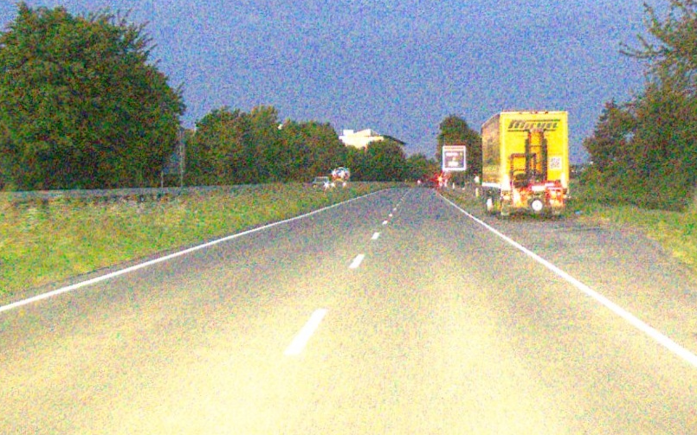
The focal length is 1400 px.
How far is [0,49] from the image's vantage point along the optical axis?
79709 millimetres

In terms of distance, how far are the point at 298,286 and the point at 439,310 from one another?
3.84 m

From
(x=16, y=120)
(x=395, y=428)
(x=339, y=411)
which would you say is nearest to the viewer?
(x=395, y=428)

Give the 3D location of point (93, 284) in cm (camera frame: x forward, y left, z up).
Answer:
(2020, 360, -91)

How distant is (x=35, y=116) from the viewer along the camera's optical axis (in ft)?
256

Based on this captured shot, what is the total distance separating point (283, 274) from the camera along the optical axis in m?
22.8

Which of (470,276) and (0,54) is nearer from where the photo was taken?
(470,276)

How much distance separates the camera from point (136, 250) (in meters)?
26.8

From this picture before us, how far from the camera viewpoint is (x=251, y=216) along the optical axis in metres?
46.9

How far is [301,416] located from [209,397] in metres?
0.96

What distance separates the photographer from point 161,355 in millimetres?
12349

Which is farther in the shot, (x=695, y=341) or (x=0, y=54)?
(x=0, y=54)

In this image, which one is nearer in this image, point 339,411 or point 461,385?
point 339,411

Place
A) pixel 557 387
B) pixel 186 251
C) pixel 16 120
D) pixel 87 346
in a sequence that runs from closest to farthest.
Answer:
pixel 557 387, pixel 87 346, pixel 186 251, pixel 16 120

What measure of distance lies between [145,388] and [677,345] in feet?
17.1

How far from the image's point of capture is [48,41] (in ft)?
259

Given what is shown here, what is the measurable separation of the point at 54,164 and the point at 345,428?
242 ft

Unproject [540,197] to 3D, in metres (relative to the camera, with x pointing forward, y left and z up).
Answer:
(51.70, -7.15, 0.69)

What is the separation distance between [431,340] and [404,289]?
6.44m

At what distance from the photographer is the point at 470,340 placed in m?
13.5

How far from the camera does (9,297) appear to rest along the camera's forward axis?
711 inches

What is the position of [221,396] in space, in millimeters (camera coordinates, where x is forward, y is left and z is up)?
(10011, 894, -1207)

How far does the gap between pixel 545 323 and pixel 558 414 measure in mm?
5818
